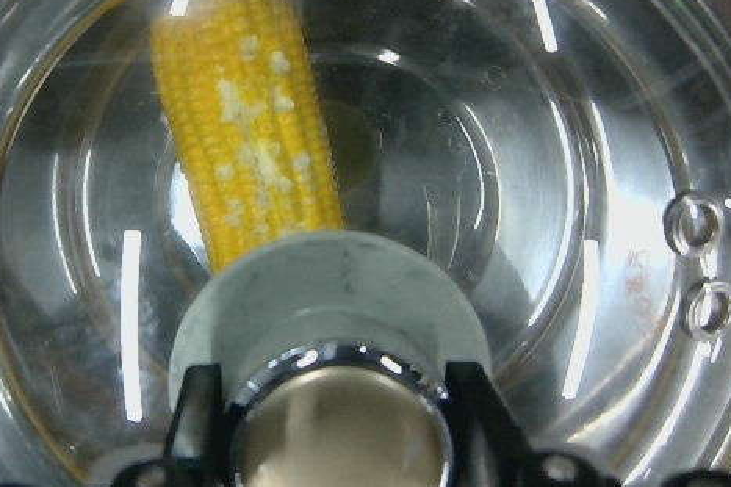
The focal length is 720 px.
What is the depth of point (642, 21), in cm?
18.1
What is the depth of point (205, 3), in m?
0.222
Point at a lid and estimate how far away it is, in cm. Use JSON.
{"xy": [558, 158], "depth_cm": 25.5}
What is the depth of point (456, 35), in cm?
24.9
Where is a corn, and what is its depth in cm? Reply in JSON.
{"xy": [246, 126], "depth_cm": 22.9}
